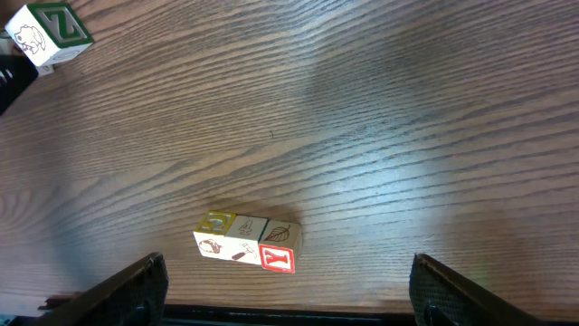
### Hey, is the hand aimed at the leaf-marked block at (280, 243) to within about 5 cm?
no

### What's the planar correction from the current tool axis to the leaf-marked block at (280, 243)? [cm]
left 0.6 cm; down 9.0 cm

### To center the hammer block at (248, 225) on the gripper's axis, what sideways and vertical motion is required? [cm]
left 3.5 cm; down 8.8 cm

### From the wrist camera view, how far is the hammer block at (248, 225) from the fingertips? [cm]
16.9 cm

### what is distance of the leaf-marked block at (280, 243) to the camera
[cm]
24.1 cm

